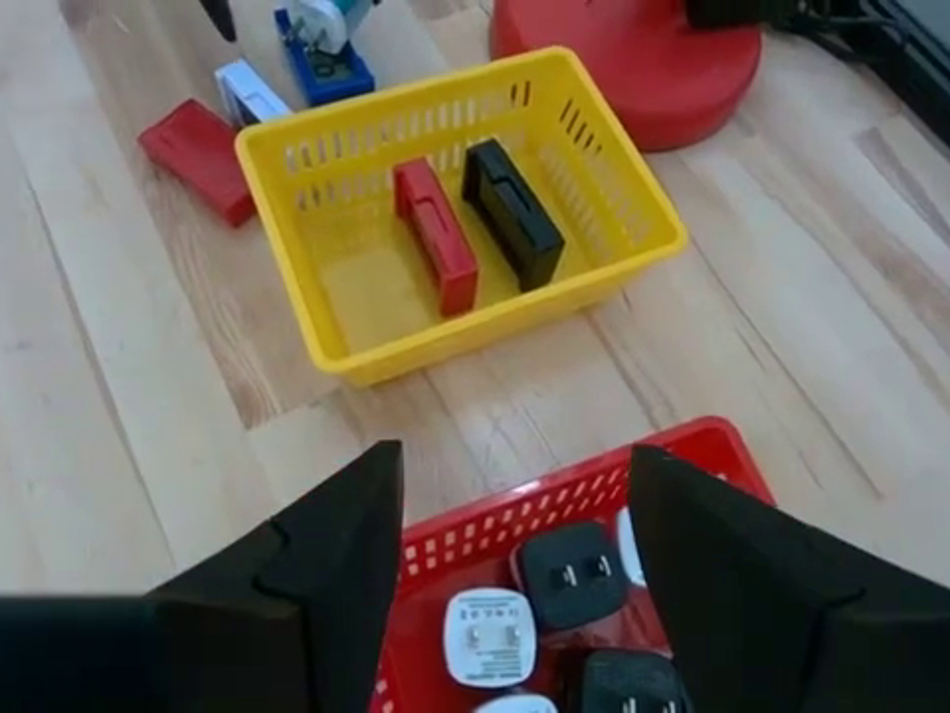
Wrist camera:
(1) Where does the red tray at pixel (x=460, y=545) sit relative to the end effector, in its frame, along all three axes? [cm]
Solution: left by 1.0 centimeters, then down by 8.4 centimeters, then forward by 9.3 centimeters
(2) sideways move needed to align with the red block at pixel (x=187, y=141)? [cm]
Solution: left by 13.9 centimeters
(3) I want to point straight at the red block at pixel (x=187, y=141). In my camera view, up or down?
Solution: up
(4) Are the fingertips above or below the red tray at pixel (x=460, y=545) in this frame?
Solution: above
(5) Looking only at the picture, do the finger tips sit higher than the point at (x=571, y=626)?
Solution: yes
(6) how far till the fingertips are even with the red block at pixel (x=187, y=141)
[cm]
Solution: ~22.3 centimeters
